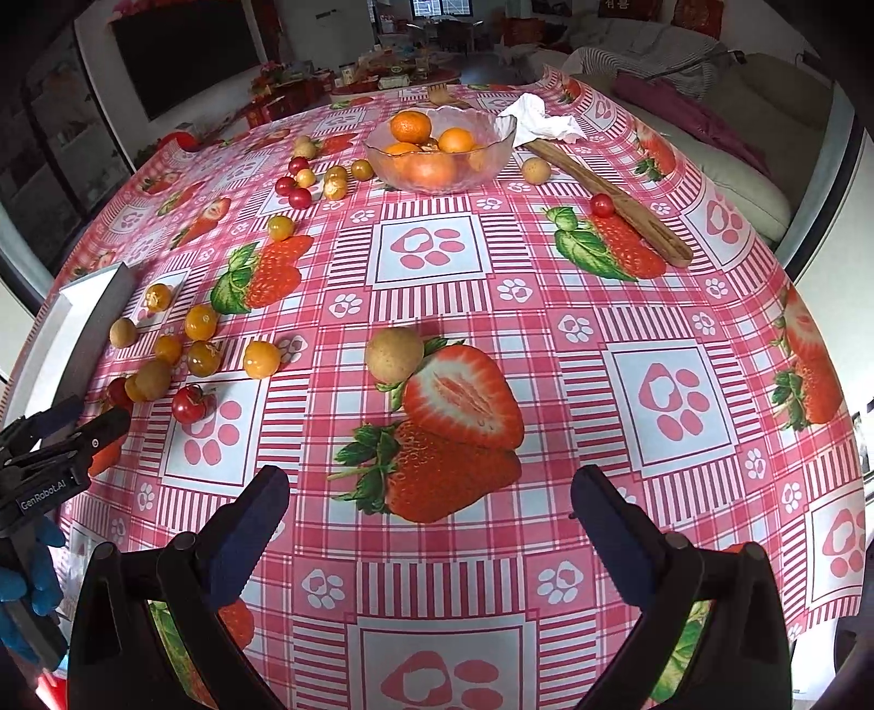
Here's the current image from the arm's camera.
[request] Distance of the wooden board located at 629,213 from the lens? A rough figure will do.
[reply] 20 cm
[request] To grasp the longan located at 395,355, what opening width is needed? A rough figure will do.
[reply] 3 cm
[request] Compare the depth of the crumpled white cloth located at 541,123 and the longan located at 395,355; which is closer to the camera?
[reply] the longan
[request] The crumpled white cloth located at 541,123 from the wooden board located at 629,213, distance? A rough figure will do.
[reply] 15 cm
